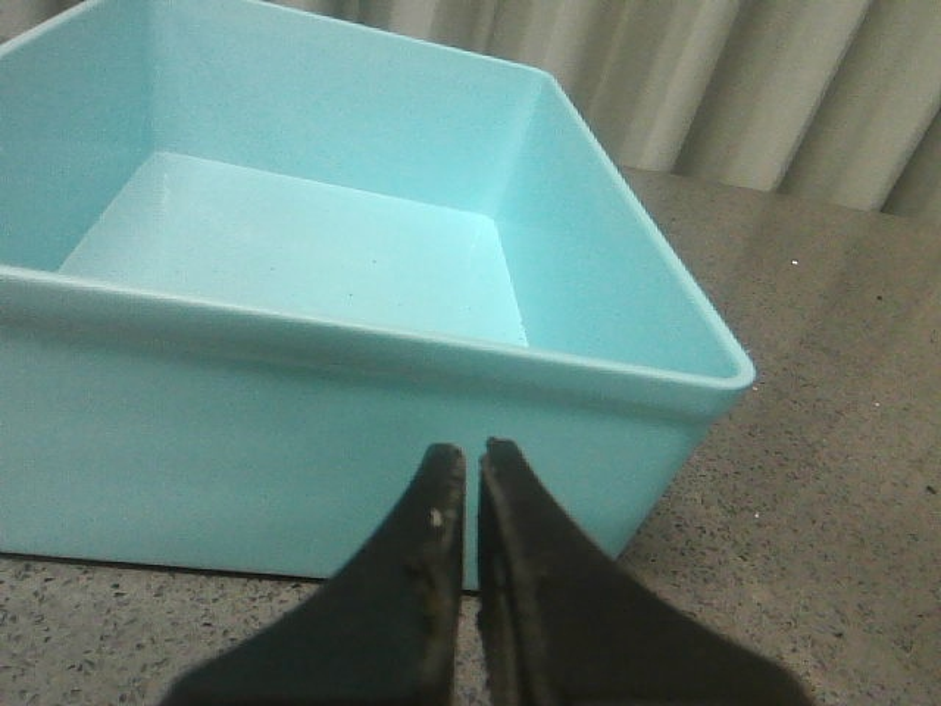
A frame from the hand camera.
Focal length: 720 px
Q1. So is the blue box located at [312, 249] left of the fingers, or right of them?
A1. left

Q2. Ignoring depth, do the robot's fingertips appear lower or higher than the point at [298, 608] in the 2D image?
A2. higher

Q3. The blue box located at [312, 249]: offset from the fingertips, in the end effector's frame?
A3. 8.2 cm left; 2.8 cm down; 28.7 cm forward

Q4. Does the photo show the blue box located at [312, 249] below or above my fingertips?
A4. above

